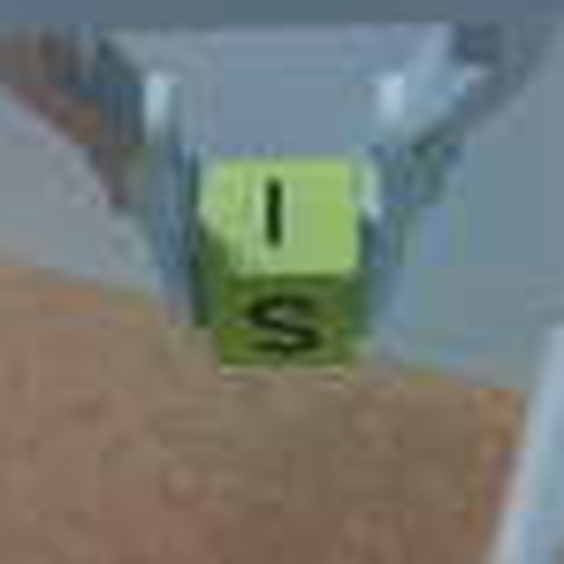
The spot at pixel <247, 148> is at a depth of 0.503 metres.
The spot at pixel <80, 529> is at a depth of 0.402 metres.
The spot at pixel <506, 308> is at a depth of 0.480 metres.
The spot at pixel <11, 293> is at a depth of 0.561 metres.
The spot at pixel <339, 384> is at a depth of 0.488 metres.
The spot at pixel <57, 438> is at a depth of 0.451 metres.
